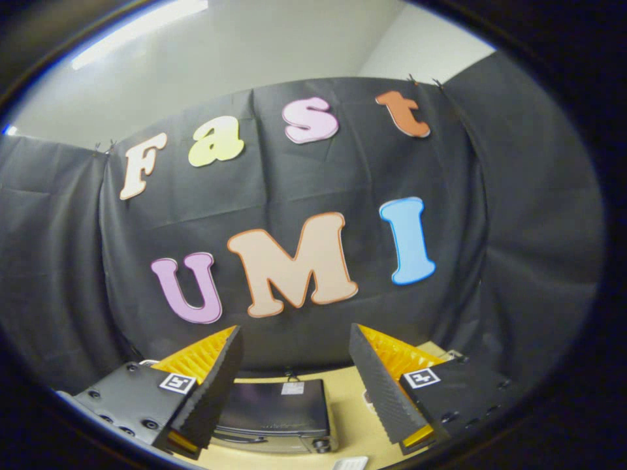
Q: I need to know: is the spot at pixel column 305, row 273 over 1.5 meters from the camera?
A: No.
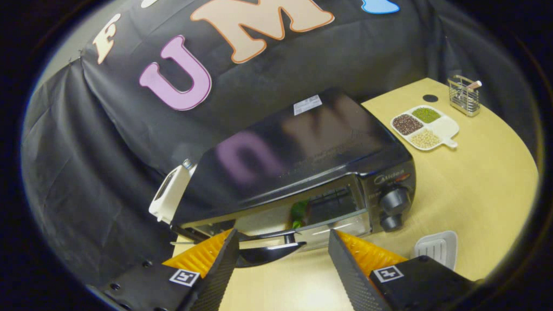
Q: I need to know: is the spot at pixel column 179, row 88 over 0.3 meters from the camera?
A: Yes.
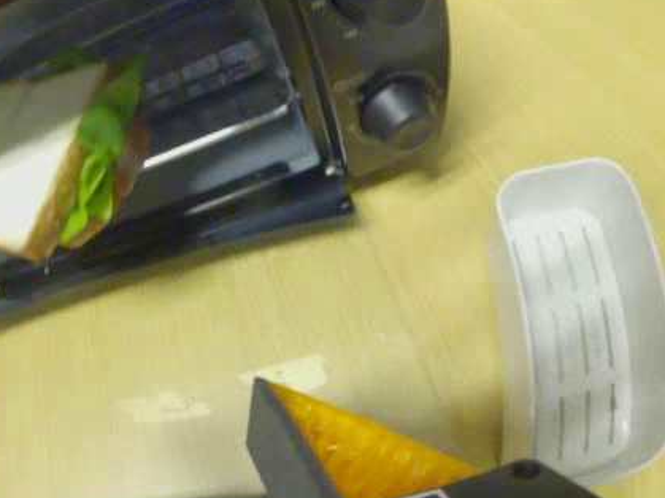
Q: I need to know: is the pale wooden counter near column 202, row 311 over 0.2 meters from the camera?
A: Yes.
